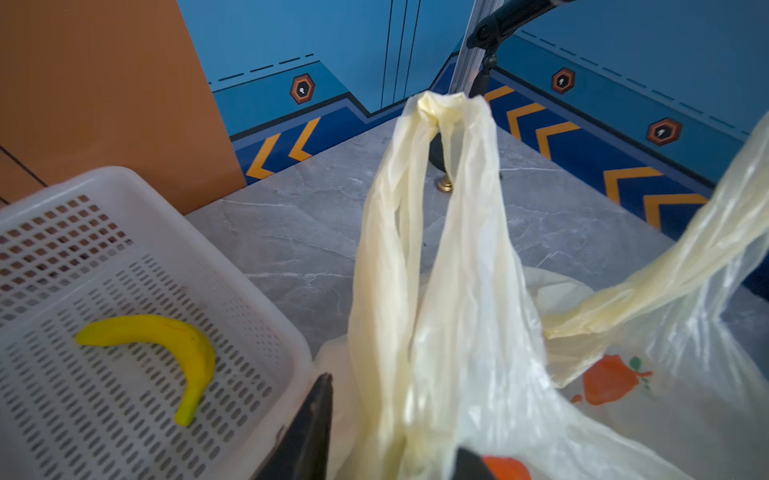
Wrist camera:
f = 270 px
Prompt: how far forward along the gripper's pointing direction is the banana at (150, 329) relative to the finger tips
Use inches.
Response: Around 6.1 inches

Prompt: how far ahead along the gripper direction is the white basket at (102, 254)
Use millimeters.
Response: Around 235 millimeters

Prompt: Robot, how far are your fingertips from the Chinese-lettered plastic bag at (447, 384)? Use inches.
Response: Around 1.0 inches

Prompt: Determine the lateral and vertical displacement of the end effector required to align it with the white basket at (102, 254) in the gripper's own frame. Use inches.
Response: Left: 13.8 inches, then down: 3.4 inches

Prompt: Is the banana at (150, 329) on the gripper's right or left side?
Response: Left

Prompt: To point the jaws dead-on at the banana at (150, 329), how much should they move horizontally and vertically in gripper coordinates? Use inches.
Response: Left: 9.6 inches, then down: 5.0 inches

